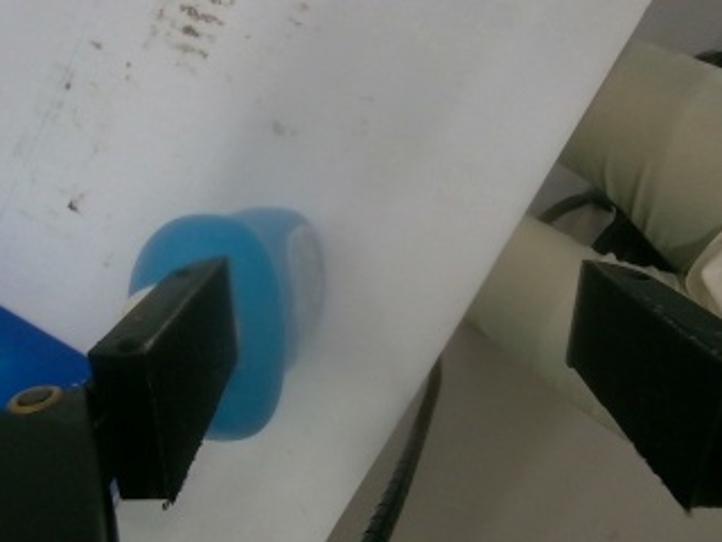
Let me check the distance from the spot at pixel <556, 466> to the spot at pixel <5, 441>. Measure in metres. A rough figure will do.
1.15 m
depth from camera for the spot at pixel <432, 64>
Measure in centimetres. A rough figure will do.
30 cm
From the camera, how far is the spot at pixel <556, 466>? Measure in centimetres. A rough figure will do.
104 cm
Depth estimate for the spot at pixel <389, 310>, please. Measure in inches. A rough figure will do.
13 in
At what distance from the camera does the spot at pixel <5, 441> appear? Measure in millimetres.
62 mm
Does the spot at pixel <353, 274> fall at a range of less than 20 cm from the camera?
No
